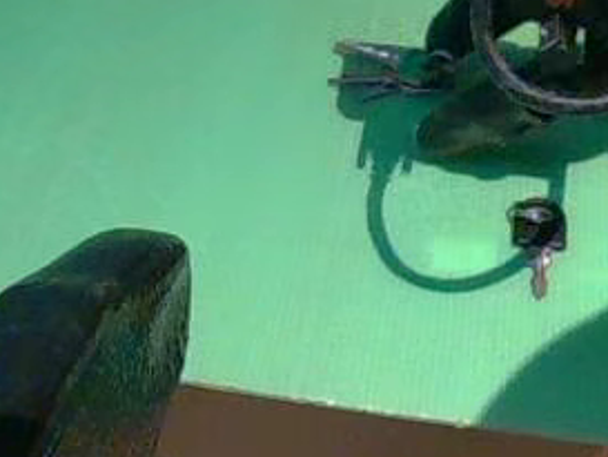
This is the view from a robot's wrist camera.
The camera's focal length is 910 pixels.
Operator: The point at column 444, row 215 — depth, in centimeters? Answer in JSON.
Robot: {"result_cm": 34.5}
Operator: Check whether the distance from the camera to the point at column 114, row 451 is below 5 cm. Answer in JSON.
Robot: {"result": false}
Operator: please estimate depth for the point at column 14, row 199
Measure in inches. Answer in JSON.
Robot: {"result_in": 13.6}
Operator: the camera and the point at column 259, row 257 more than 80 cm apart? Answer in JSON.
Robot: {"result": false}
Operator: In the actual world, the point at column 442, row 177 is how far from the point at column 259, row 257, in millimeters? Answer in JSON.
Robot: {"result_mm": 81}
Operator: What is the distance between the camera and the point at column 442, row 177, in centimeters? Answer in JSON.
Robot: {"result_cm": 35.6}
